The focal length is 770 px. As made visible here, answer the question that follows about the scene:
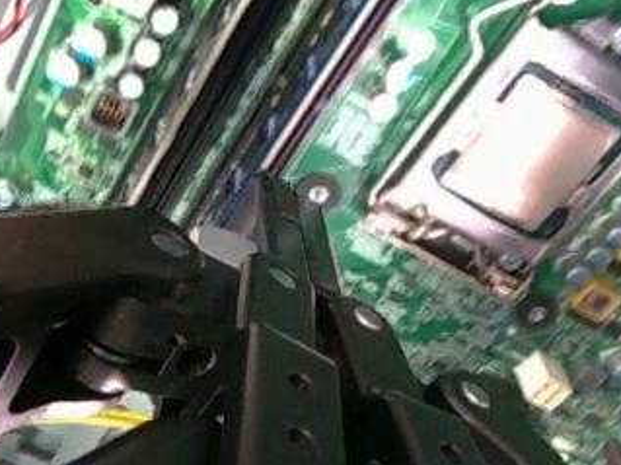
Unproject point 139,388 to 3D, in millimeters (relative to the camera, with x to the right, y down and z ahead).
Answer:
(-25, 23, 110)

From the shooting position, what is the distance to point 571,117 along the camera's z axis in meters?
0.195

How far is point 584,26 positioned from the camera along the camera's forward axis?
18.7 centimetres

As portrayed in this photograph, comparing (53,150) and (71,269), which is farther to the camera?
(53,150)

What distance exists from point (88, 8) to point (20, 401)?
110 millimetres

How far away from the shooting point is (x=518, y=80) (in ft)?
0.626

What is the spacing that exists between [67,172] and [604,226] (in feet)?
0.468

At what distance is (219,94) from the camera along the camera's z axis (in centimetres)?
18.8

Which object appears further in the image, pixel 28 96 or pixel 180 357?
pixel 28 96

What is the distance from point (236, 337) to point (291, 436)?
0.020 metres

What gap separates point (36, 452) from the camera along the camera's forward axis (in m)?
0.271

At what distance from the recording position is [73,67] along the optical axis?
0.181 meters

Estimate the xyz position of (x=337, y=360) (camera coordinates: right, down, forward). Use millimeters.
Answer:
(4, 20, 120)

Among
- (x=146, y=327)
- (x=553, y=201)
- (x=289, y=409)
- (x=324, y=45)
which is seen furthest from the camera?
(x=553, y=201)

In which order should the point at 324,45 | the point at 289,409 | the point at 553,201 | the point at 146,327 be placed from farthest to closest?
the point at 553,201 > the point at 324,45 > the point at 146,327 > the point at 289,409

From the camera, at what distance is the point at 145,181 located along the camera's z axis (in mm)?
185

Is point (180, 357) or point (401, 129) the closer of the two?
point (180, 357)

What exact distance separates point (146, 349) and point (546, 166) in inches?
5.01

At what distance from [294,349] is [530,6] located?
0.389 ft

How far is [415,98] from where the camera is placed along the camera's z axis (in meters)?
0.196

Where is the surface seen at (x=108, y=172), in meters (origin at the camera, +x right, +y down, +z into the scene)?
(-0.054, -0.016, 0.203)

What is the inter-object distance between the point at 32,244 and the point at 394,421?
5.3 cm

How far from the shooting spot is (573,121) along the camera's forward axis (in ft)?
0.642
